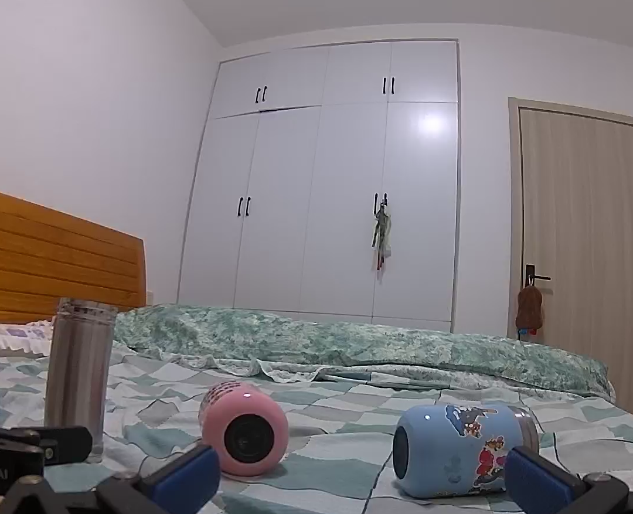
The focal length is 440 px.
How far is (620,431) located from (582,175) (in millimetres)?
2086

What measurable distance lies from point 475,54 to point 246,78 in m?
1.53

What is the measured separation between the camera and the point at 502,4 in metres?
2.28

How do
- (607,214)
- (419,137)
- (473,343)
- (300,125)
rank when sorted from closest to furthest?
(473,343) → (607,214) → (419,137) → (300,125)

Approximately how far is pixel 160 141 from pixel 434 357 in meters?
2.14

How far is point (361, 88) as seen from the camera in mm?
2613

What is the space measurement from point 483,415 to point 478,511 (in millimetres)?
84

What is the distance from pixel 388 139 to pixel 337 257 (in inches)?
29.98

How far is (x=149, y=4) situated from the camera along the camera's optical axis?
7.249ft

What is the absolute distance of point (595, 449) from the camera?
39.2cm

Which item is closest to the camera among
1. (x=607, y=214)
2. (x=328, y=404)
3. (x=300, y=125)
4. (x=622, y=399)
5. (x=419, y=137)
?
(x=328, y=404)

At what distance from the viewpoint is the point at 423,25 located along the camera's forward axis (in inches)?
102.47

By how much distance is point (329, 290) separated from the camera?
2.39 metres

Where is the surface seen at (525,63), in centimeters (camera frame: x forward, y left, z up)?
(234.7, -124.6, 129.6)

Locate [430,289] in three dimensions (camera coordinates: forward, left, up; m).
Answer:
(2.234, -0.595, -0.161)

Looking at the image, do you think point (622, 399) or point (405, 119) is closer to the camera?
point (622, 399)

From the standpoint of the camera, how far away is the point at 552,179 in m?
2.16

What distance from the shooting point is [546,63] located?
2.31 meters

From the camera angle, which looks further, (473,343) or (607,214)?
(607,214)

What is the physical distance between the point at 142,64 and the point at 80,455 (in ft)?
8.48

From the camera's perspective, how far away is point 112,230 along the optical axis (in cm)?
207.7

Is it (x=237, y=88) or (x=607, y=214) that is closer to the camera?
(x=607, y=214)

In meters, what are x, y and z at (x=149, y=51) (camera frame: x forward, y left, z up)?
(2.294, 1.011, 1.276)
